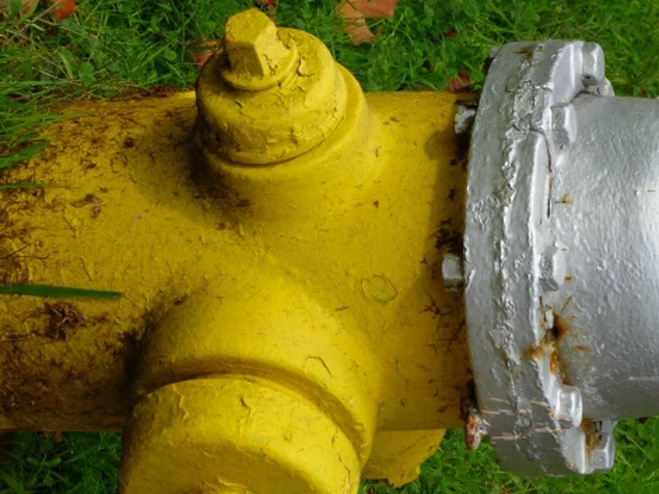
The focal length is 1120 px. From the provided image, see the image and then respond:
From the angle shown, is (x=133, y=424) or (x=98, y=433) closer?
(x=133, y=424)

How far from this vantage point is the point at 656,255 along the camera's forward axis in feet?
5.22

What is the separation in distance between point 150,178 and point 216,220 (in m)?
0.16

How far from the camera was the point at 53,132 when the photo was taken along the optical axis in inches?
81.6

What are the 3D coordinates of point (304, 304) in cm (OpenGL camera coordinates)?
(-4, -9, -174)

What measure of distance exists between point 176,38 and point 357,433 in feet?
4.39

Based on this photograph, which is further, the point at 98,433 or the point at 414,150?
the point at 98,433

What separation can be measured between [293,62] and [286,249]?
0.96 feet

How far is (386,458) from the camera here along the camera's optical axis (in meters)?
2.20

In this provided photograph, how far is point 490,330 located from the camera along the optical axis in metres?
1.61

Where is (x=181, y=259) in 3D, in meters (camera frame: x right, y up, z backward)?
(-0.24, -0.02, -1.81)

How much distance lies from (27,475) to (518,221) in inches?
49.9

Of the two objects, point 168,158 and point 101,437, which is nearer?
point 168,158

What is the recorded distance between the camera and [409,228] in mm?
1728

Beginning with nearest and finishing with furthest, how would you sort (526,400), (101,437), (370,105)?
(526,400) < (370,105) < (101,437)

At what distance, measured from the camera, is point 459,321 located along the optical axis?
1719mm

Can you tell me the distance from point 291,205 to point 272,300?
0.50 feet

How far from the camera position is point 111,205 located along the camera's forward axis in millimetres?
1895

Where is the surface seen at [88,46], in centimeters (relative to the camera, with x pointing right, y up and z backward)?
(-54, 45, -254)

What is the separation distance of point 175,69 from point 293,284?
111 cm

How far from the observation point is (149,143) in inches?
77.2

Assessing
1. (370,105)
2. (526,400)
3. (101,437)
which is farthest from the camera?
(101,437)

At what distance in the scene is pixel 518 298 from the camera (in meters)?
1.58
